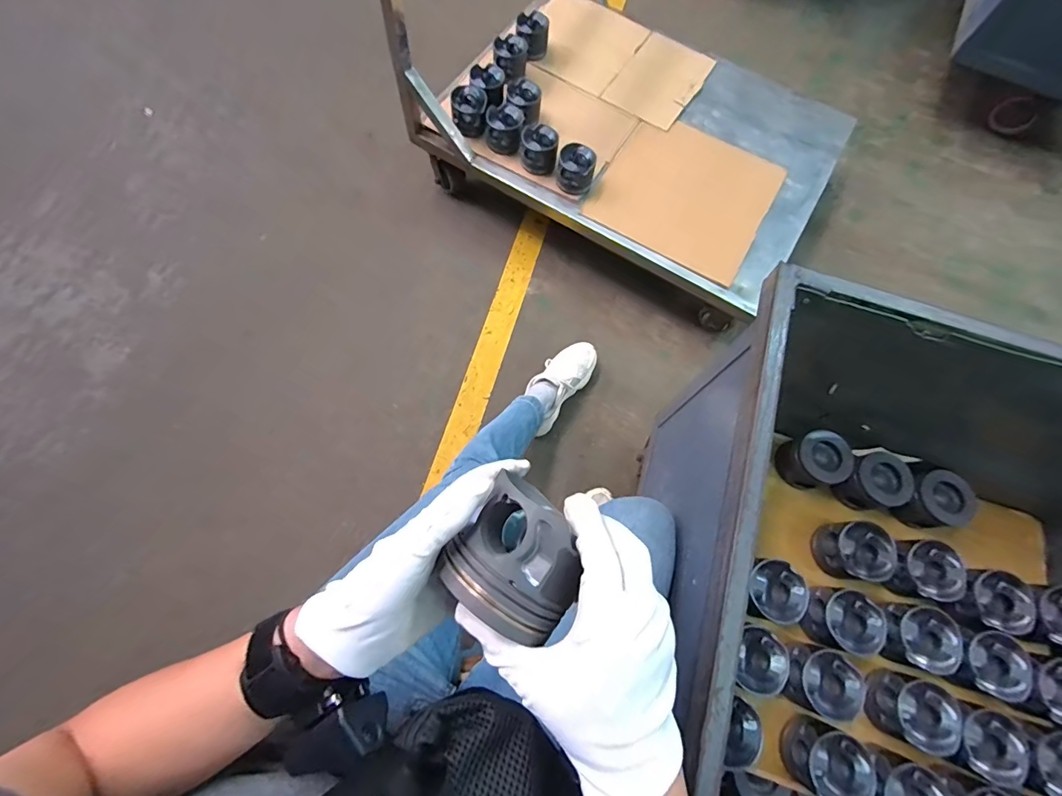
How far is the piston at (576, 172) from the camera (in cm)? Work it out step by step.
Endpoints: (575, 142), (575, 196)
True size ~ 13.5 cm
Size in pixels = 196 - 142 = 54 px
Focal length ~ 450 px
Depth = focal length * true size / size in pixels = 450 * 13.5 / 54 = 112.5 cm
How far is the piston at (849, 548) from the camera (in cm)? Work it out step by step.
Endpoints: (811, 550), (897, 550)
True size ~ 14.1 cm
Size in pixels = 897 - 811 = 86 px
Depth = focal length * true size / size in pixels = 450 * 14.1 / 86 = 73.8 cm
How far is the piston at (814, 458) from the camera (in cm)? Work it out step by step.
Endpoints: (773, 458), (855, 458)
True size ~ 14.1 cm
Size in pixels = 855 - 773 = 82 px
Depth = focal length * true size / size in pixels = 450 * 14.1 / 82 = 77.4 cm
